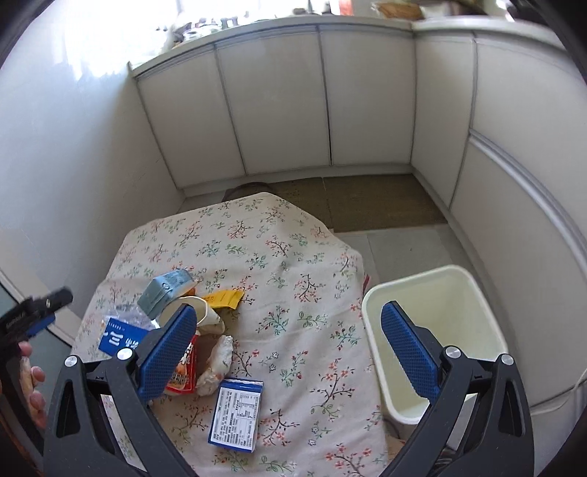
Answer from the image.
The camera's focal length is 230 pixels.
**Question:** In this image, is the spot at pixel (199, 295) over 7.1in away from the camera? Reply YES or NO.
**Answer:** YES

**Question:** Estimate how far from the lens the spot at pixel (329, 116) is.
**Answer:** approx. 0.826m

